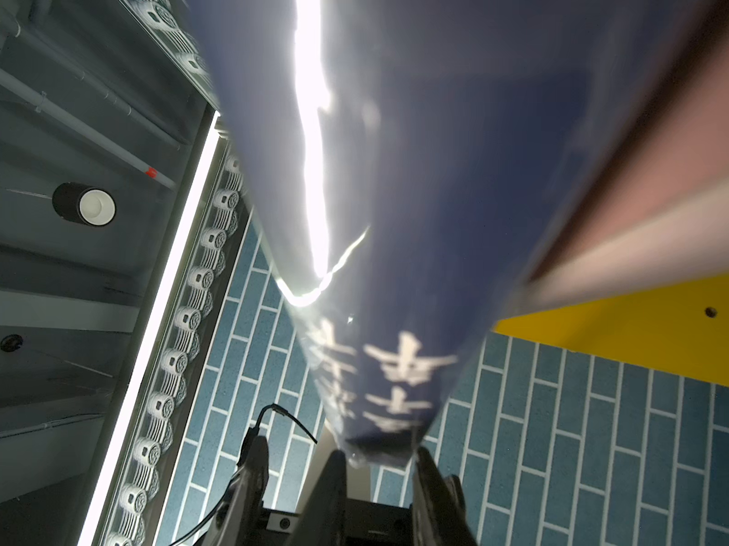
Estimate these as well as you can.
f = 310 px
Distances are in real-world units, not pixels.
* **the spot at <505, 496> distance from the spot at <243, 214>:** 65.6 cm
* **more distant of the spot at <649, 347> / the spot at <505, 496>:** the spot at <505, 496>
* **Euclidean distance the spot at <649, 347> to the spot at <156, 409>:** 72.1 cm
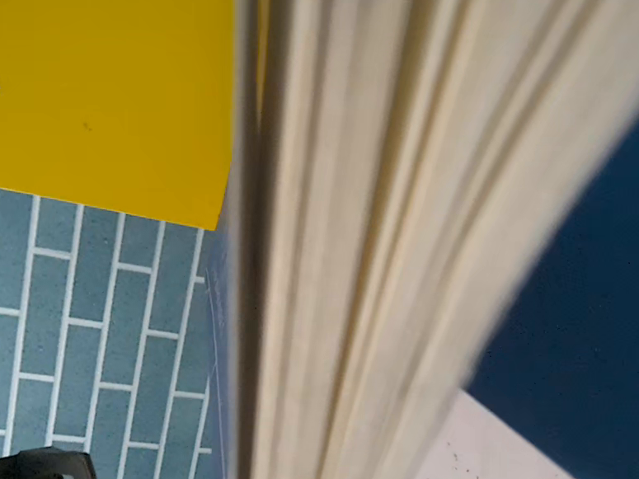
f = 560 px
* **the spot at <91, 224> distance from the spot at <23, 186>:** 34.2 cm
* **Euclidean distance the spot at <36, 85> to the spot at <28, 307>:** 38.5 cm
